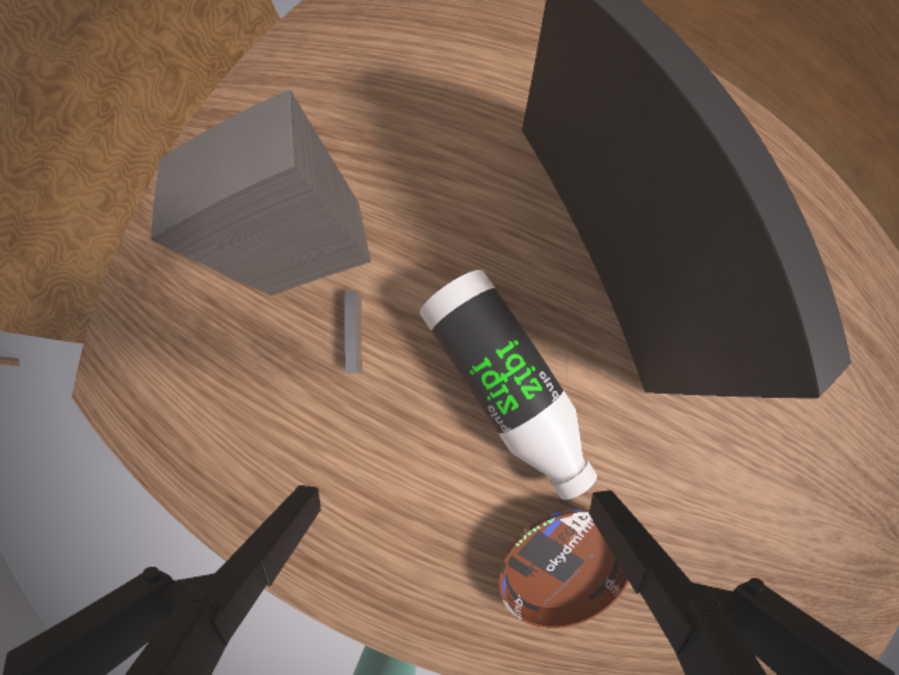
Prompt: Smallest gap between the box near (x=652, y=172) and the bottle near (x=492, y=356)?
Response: about 0.07 metres

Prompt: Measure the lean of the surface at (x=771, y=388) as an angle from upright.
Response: about 0°

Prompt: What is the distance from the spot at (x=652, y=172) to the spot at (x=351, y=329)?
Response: about 0.22 metres

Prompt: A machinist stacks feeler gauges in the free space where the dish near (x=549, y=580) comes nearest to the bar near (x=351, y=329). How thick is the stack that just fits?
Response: about 0.17 metres

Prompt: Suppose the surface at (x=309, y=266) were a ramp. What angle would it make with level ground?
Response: about 90°

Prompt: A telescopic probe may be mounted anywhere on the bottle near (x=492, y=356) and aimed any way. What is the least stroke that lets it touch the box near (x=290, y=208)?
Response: about 0.06 metres

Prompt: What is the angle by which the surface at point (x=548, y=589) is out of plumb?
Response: about 90°

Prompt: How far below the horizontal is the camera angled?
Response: about 83°

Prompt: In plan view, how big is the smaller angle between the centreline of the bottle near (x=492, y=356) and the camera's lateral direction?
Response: about 57°

